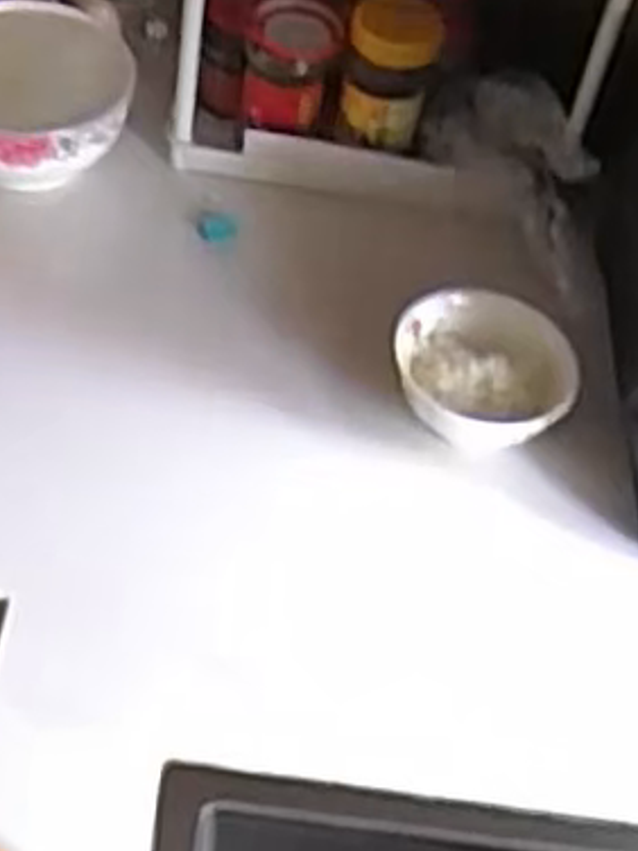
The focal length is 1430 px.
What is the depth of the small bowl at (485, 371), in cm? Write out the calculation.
Edges: (396, 371), (580, 371)
Actual span ≈ 11.9 cm
Apparent span = 580 − 396 = 184 px
Distance = focal length × actual span / apparent span = 1430 × 11.9 / 184 = 92.5 cm
